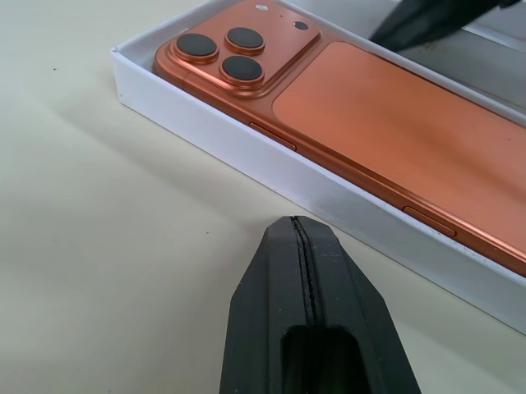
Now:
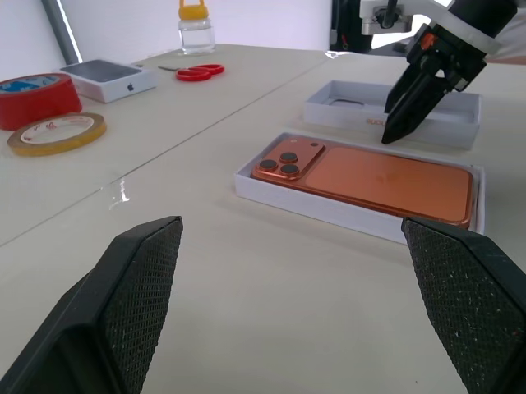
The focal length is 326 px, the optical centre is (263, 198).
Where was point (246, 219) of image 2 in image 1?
[126, 167]
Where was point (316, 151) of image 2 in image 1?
[304, 42]
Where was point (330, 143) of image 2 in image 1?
[331, 30]
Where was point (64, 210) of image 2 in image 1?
out of view
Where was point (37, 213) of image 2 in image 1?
out of view
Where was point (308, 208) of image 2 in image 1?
[266, 169]
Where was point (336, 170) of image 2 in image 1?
[337, 94]
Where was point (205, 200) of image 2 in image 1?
[45, 99]
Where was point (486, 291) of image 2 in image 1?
on the gripper
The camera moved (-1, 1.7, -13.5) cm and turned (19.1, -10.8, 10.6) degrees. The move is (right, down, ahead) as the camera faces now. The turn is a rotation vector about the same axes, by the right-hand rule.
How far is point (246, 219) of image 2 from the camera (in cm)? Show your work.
In image 1: (126, 167)
Lens distortion: small
Corrected for the turn = (126, 167) rotated by (-19.1, 10.8, -10.6) degrees = (197, 296)
Shift in y = 296 − 219 = 77 px
Pixels from centre = 296 − 198 = 98 px
Depth = (focal length × move down − pixels from centre × move ahead) ÷ shift = (326 × 1.7 − 98 × (-13.5)) ÷ 77 = (554.2 − (-1323)) ÷ 77 = 1877.2 ÷ 77 = 24.4 cm
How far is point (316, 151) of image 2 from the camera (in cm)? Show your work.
In image 1: (304, 42)
Lens distortion: small
Corrected for the turn = (304, 42) rotated by (-19.1, 10.8, -10.6) degrees = (343, 148)
Shift in x = 343 − 316 = 27 px
Pixels from centre = 343 − 263 = 80 px
Depth = (focal length × move right − pixels from centre × move ahead) ÷ shift = (326 × (-1) − 80 × (-13.5)) ÷ 27 = (-326 − (-1080)) ÷ 27 = 754 ÷ 27 = 27.9 cm
